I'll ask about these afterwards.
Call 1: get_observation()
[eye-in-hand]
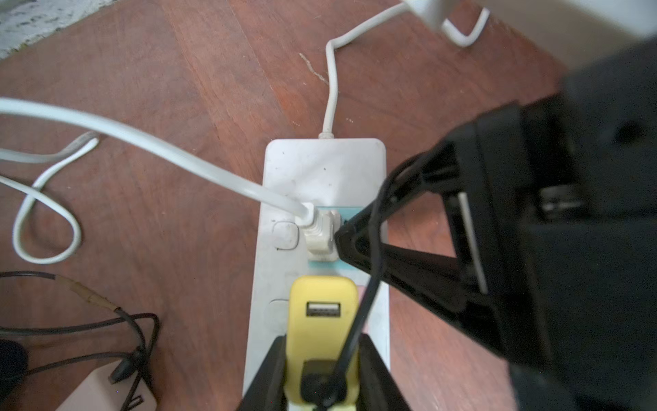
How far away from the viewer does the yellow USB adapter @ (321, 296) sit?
It's about 3.3 inches away.
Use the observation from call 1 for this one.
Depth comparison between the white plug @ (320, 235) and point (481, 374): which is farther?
point (481, 374)
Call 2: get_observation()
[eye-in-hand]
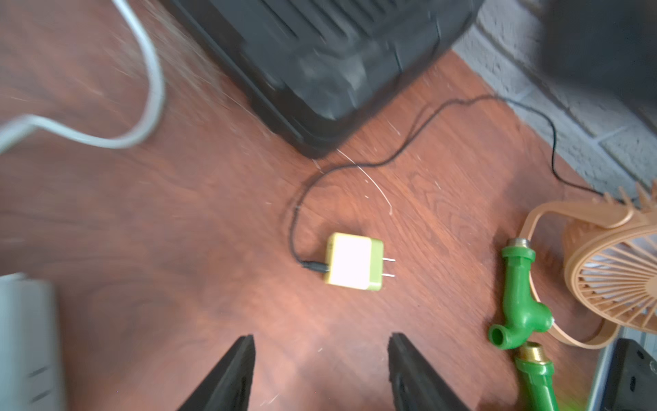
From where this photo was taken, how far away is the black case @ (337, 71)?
Depth: 6.6 inches.
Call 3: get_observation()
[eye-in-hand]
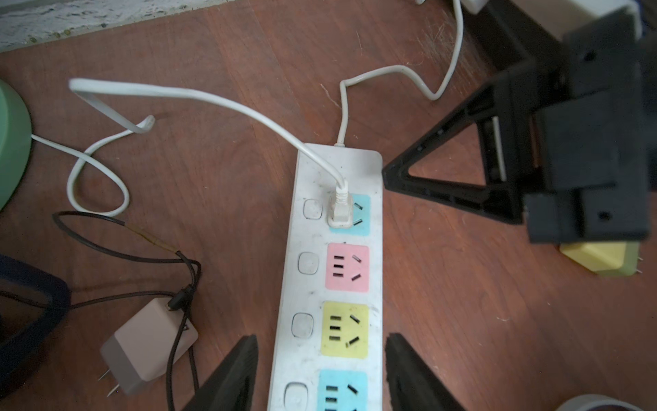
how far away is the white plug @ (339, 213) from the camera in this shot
Looks like 6.9 inches.
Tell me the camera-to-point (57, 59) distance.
Somewhere near 9.9 inches.
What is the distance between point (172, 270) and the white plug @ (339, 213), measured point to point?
Somewhere around 6.0 inches.
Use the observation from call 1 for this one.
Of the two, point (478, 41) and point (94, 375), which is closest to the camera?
Point (94, 375) is closer.
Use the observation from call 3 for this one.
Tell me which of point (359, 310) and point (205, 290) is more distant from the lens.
Point (205, 290) is deeper.
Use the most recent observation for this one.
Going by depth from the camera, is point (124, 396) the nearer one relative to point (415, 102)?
yes
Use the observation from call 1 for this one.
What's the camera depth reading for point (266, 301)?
Looks like 5.3 inches.
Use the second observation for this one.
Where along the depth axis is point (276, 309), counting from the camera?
The camera is 7.4 inches from point (276, 309).
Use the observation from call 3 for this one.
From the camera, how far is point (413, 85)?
Depth: 10.8 inches.
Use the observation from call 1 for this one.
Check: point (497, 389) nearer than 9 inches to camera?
yes
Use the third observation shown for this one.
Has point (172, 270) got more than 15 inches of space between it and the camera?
no
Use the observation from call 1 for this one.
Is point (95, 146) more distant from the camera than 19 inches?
no
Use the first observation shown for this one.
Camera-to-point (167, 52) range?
The depth is 8.5 inches.
